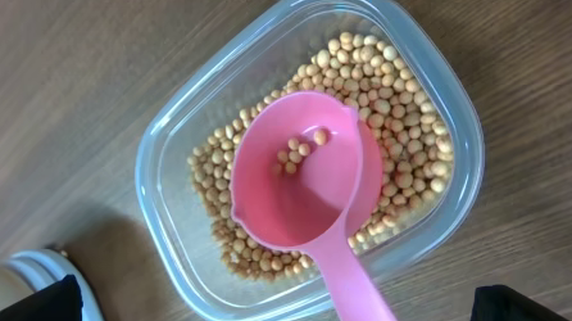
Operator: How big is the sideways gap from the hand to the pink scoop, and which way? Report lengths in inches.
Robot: right: 0.3
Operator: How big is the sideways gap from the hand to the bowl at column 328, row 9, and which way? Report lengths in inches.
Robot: right: 0.7
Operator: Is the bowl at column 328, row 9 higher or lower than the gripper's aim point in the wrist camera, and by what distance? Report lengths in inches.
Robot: up: 2.1
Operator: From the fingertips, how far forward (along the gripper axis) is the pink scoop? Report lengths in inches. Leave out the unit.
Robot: 4.3
